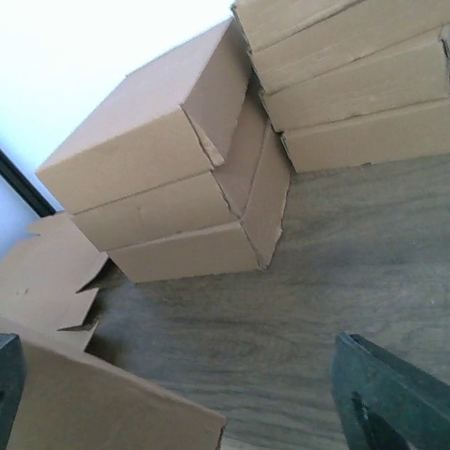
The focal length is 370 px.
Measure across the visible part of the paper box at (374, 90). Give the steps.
True size ≈ 5.5 cm
Edge pixels: (362, 59), (383, 110)
Apparent size = √((383 − 362)² + (110 − 59)²) = 55 px
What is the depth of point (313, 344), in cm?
28.3
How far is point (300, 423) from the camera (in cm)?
24.7
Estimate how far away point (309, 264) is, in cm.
34.4
